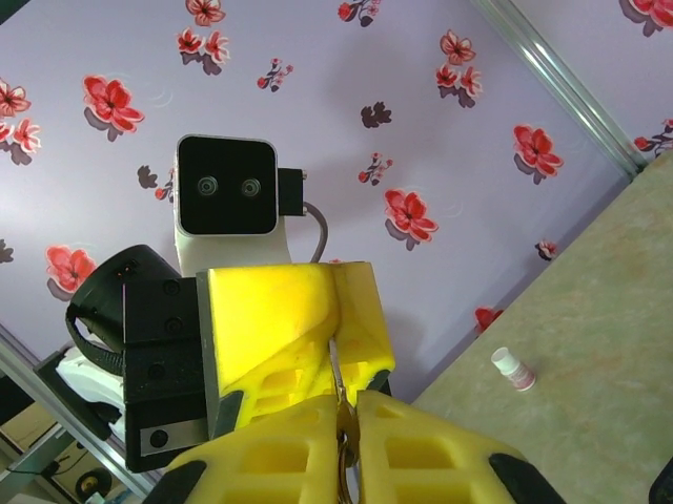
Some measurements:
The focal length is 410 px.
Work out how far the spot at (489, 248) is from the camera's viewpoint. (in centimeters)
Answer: In camera coordinates, the spot at (489, 248) has a depth of 76.8 centimeters.
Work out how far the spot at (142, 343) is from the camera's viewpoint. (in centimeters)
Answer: In camera coordinates, the spot at (142, 343) has a depth of 14.6 centimeters.
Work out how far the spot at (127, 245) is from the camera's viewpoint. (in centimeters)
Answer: In camera coordinates, the spot at (127, 245) has a depth of 70.7 centimeters.
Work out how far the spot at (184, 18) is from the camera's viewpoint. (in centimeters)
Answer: In camera coordinates, the spot at (184, 18) has a depth of 71.1 centimeters.
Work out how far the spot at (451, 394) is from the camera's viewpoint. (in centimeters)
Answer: In camera coordinates, the spot at (451, 394) has a depth of 61.1 centimeters.
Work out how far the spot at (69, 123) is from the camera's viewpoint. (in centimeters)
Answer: In camera coordinates, the spot at (69, 123) has a depth of 69.4 centimeters.
